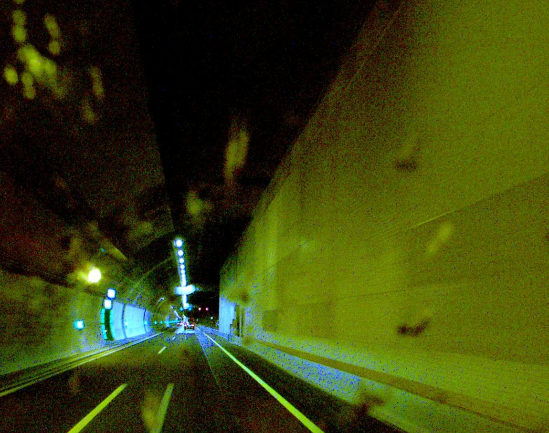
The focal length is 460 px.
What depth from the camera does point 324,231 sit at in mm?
13790

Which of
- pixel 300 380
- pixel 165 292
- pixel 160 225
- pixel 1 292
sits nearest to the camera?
pixel 300 380

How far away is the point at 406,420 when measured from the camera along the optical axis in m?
6.22

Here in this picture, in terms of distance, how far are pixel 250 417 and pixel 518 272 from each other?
4.01 metres

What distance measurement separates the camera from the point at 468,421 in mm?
4926

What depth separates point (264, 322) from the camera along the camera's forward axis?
78.0 ft

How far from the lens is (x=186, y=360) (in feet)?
56.7

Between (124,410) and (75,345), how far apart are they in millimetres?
14223

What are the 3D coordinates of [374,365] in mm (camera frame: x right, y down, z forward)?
(1988, 3021, 9574)

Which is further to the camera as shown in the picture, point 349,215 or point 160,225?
point 160,225

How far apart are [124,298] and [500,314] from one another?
35584 mm

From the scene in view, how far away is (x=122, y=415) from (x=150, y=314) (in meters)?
62.0

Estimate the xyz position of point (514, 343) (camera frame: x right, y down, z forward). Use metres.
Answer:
(2.69, 1.47, 5.73)

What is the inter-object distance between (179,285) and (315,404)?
65.5m

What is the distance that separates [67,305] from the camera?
1924cm

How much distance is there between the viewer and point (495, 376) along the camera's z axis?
597 cm

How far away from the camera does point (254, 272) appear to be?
28174 mm

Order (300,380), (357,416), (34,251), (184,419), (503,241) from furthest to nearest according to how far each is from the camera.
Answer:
(34,251)
(300,380)
(357,416)
(184,419)
(503,241)

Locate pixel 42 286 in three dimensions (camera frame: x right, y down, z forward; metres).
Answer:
(-8.51, 2.37, 15.72)

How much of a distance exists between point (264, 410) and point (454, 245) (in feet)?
12.4

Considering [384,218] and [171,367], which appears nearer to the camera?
[384,218]

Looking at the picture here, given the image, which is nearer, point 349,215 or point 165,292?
point 349,215

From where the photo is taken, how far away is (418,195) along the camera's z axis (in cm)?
847
